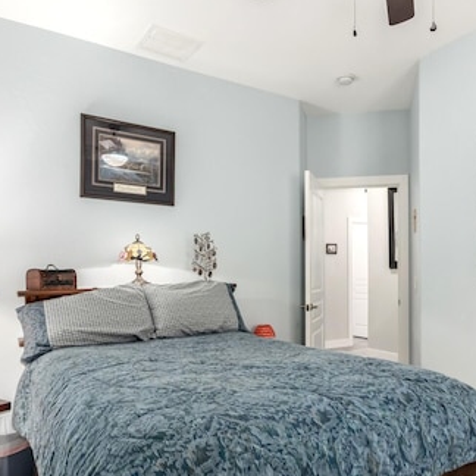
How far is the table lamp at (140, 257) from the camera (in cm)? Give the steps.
Endpoints: (121, 256), (147, 283)
Real span: about 26.3 cm
Span in the image = sqrt((147 - 121)^2 + (283 - 256)^2) = 37 px
Focal length: about 460 px
Depth = focal length * real span / span in the image = 460 * 26.3 / 37 = 327.0 cm
